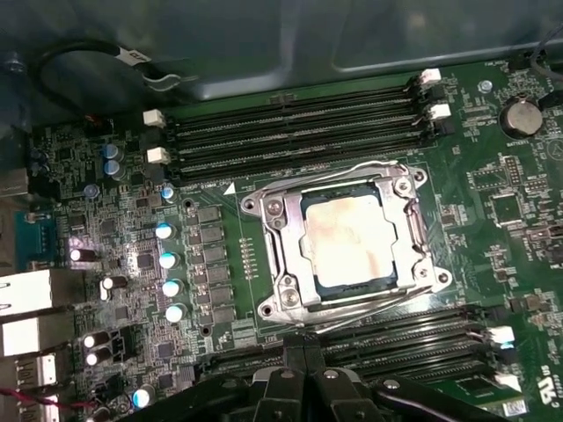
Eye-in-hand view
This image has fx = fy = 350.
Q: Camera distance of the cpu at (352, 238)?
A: Roughly 17.8 cm.
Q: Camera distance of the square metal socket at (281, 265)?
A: Roughly 17.8 cm.
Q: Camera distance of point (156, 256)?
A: Roughly 18.1 cm.
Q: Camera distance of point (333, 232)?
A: Roughly 17.8 cm.
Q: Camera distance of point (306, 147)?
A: Roughly 19.3 cm.
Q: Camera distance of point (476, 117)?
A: Roughly 20.0 cm.
